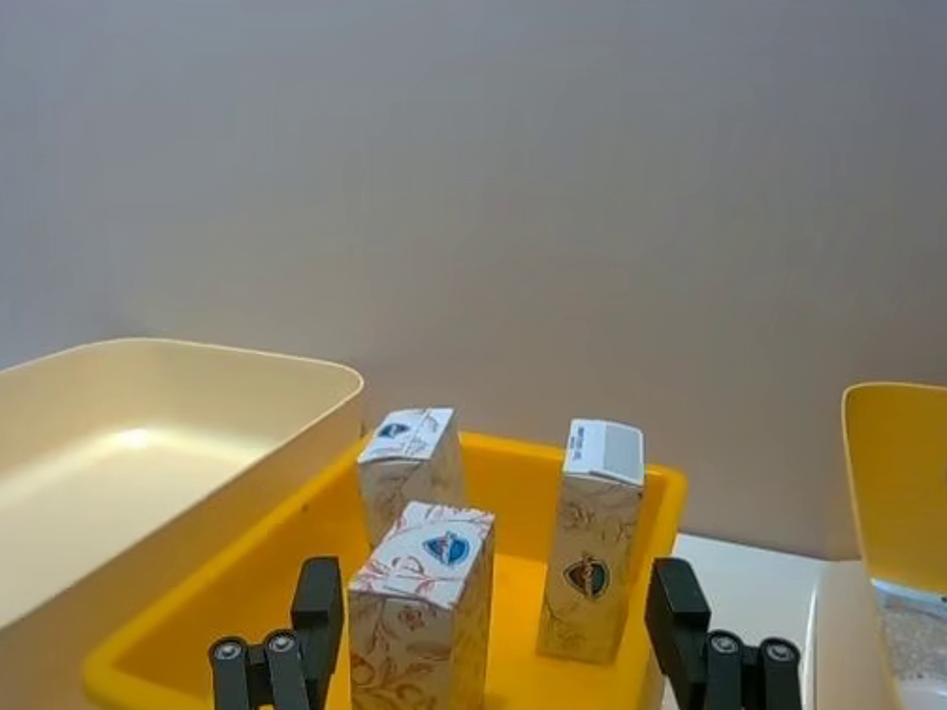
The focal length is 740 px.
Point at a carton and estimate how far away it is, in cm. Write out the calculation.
Pixel: (584, 611)
Opposite edges: (577, 658), (612, 423)
Span in the image = sqrt((612 - 577)^2 + (658 - 423)^2) = 238 px
True span ≈ 11.2 cm
Depth = focal length * true span / span in the image = 740 * 11.2 / 238 = 34.8 cm
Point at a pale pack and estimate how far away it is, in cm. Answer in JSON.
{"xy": [407, 462], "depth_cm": 32.2}
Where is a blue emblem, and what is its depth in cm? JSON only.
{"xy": [450, 547], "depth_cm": 25.7}
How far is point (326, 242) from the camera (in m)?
0.494
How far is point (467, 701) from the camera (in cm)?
27.8
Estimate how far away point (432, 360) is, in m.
0.497
